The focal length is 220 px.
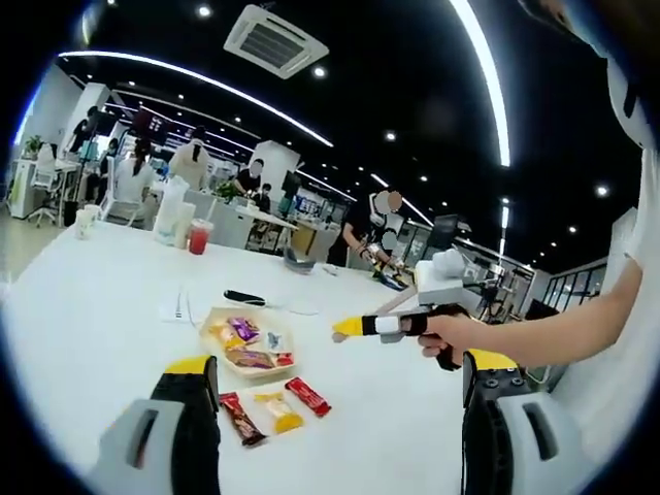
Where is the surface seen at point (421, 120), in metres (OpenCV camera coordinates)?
(1.283, -2.039, 2.681)

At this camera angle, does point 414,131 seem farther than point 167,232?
Yes

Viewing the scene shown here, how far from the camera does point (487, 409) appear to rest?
1.85 inches

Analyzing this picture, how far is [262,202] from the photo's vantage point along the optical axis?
4195 millimetres

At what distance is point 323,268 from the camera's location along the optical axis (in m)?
1.32

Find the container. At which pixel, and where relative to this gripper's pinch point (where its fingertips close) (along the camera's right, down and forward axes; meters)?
(245,343), offset (-0.176, 0.125, 0.252)

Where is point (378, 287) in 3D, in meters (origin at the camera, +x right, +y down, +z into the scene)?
(0.270, 0.211, 1.373)

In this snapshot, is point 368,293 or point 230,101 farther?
point 230,101

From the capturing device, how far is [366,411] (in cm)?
31.7

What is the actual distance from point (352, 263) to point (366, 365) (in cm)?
129.8

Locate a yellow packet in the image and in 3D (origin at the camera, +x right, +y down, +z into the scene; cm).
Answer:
(276,410), at (-8.6, 22.4, 24.5)

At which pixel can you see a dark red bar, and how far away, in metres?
(240, 418), 0.208 metres

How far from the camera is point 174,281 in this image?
18.58 inches

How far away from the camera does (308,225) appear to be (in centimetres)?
487.4

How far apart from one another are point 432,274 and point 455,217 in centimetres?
191.0

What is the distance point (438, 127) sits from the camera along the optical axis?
2648 mm

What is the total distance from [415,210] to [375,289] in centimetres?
510.8

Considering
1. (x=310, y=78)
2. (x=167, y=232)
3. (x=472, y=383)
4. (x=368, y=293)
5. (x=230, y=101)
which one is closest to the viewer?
(x=472, y=383)

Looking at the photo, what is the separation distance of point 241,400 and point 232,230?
2721 millimetres

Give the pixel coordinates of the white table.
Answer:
(93, 309)

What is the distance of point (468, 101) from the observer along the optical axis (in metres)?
1.80
